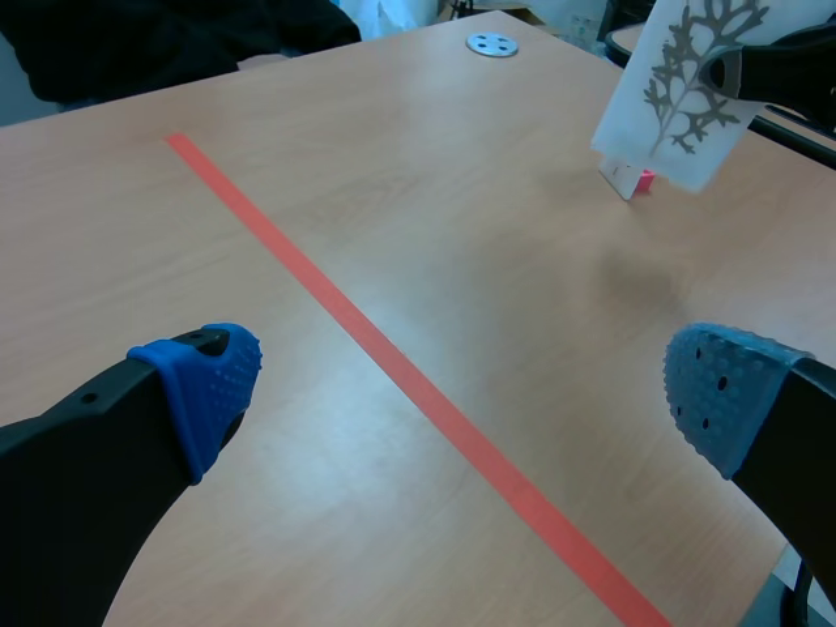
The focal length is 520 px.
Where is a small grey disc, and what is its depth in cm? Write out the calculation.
Position in the image: (493, 45)
Opposite edges: (466, 42), (517, 47)
Size in the image = sqrt((517 - 466)^2 + (47 - 42)^2) = 51 px
True size ≈ 6.8 cm
Depth = focal length * true size / size in the image = 520 * 6.8 / 51 = 69.3 cm
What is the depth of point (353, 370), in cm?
33.9
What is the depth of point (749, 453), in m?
0.091
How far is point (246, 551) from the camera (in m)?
0.265
